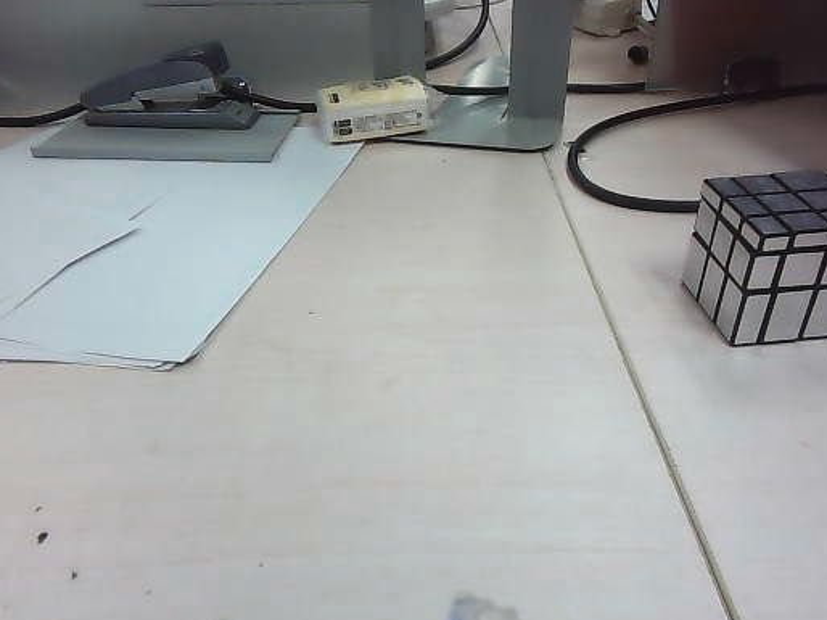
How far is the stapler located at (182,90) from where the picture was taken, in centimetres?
About 56.1 cm
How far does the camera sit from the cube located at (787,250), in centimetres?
About 30.5 cm
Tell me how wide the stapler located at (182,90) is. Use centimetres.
About 5.4 cm
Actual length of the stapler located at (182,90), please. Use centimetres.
About 11.2 cm
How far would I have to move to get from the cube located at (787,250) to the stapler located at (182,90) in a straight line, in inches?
About 17.5 in
